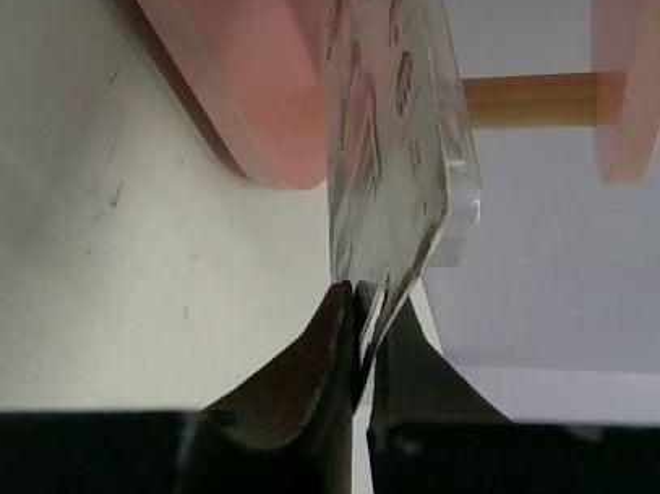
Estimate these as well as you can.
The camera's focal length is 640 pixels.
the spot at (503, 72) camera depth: 52 centimetres.
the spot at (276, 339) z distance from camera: 38 centimetres.
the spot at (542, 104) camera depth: 34 centimetres.
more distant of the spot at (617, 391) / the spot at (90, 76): The spot at (617, 391).
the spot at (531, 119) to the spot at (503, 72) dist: 19 centimetres.
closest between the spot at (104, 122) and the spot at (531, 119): The spot at (104, 122).
